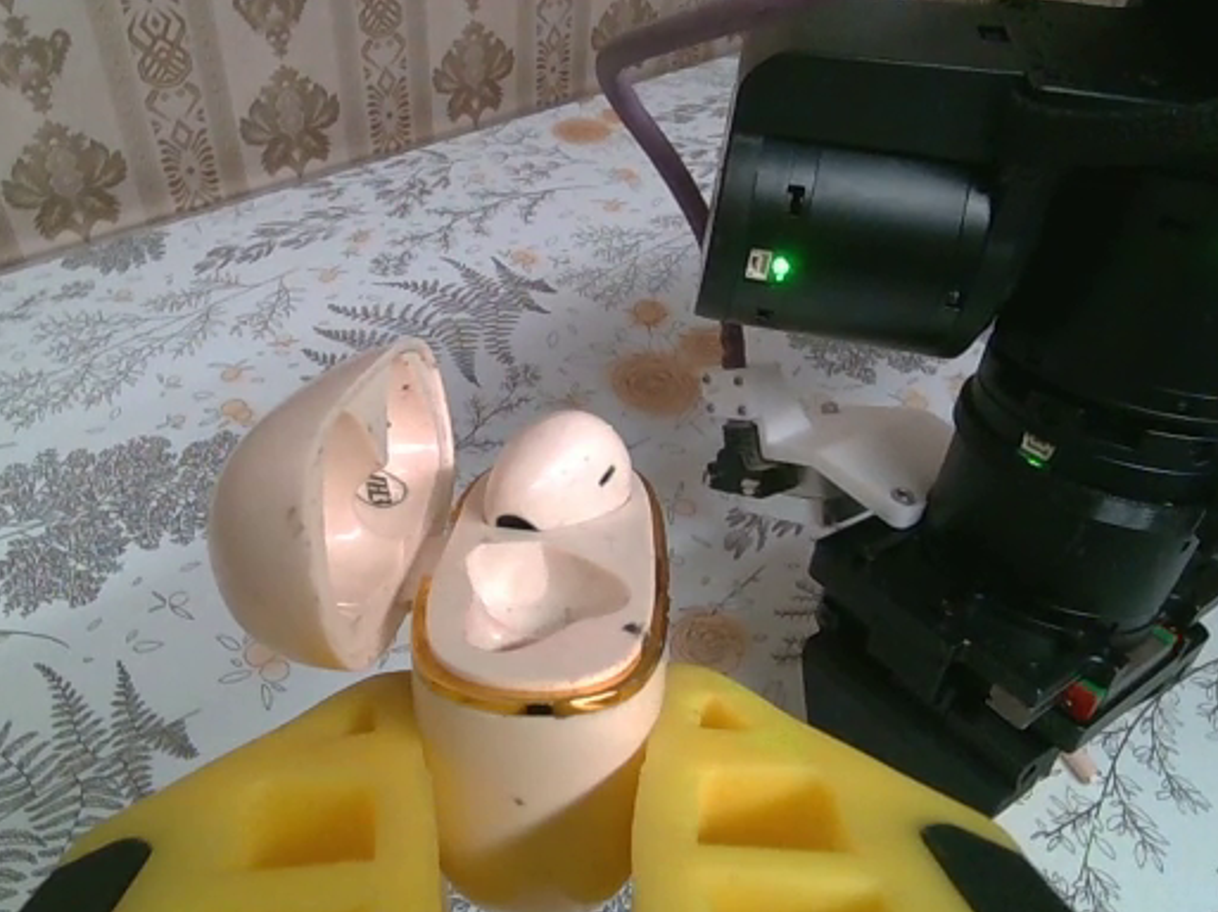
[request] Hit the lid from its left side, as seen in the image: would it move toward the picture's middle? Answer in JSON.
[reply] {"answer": "yes"}
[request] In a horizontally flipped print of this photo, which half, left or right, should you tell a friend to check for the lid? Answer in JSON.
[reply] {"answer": "right"}
